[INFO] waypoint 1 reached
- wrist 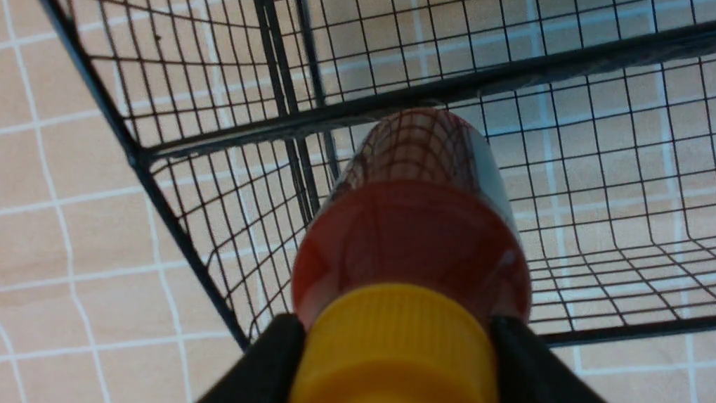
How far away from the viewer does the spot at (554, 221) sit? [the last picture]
28.0 cm
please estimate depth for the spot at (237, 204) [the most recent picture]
30.6 cm
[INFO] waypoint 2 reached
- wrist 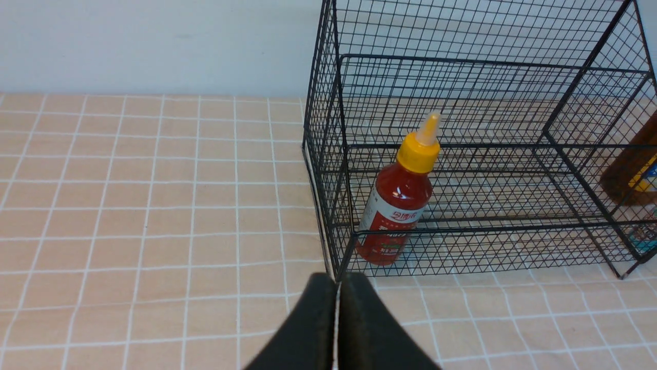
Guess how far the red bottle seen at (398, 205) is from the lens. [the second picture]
40.1 cm
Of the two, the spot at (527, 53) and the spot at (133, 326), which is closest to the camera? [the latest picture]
the spot at (133, 326)
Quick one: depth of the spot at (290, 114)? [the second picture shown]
67.5 cm
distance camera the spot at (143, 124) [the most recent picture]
60.9 cm
